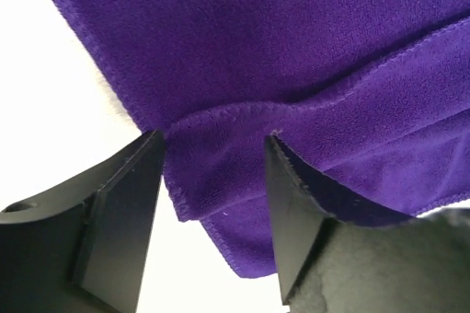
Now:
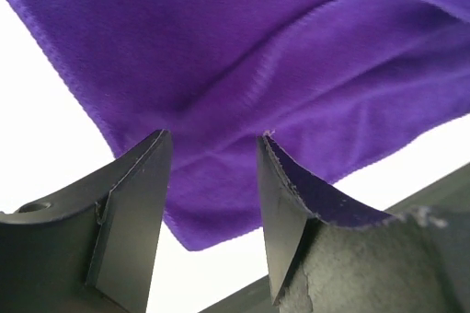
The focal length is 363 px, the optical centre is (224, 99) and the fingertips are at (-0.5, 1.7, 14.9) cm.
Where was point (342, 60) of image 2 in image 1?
[451, 91]
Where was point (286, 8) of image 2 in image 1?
[393, 29]
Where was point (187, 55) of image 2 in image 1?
[267, 81]
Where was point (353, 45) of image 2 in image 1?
[468, 74]
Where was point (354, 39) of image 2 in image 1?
out of view
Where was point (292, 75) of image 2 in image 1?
[387, 107]
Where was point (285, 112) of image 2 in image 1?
[372, 148]
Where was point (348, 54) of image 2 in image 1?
[459, 85]
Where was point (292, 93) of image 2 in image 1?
[385, 128]
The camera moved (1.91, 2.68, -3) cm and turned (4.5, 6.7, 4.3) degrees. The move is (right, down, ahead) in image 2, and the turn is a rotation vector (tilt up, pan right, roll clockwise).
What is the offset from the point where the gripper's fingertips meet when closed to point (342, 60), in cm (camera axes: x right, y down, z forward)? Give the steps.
Same point in image 1: (451, 91)
Lens distortion: small
With the camera's turn undone = (451, 91) rotated by (-4.5, -6.7, -4.3) degrees = (396, 105)
Shift in x = 396 - 342 = 54 px
Pixels from centre = 396 - 224 = 172 px
Depth = (focal length * move right - pixels from centre * move ahead) / shift = (363 * 1.91 - 172 * (-3)) / 54 = (693.33 - (-516)) / 54 = 1209.33 / 54 = 22.4 cm
Right of the camera = (x - centre x) * depth / focal length = (342 - 224) * 22.4 / 363 = 7.3 cm
Down from the camera = (y - centre y) * depth / focal length = (60 - 99) * 22.4 / 363 = -2.4 cm
Offset = (right, down, depth) - fingertips = (7.3, -2.4, 22.4) - (-0.5, 1.7, 14.9) = (7.8, -4.1, 7.5) cm
Between the fingers? no
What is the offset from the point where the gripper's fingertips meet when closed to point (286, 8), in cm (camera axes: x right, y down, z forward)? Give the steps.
Same point in image 1: (393, 29)
Lens distortion: small
With the camera's turn undone = (393, 29) rotated by (-4.5, -6.7, -4.3) degrees = (338, 50)
Shift in x = 338 - 286 = 52 px
Pixels from centre = 338 - 224 = 114 px
Depth = (focal length * move right - pixels from centre * move ahead) / shift = (363 * 1.91 - 114 * (-3)) / 52 = (693.33 - (-342)) / 52 = 1035.33 / 52 = 19.9 cm
Right of the camera = (x - centre x) * depth / focal length = (286 - 224) * 19.9 / 363 = 3.4 cm
Down from the camera = (y - centre y) * depth / focal length = (8 - 99) * 19.9 / 363 = -5.0 cm
Offset = (right, down, depth) - fingertips = (3.4, -5.0, 19.9) - (-0.5, 1.7, 14.9) = (3.9, -6.7, 5.0) cm
Between the fingers? no
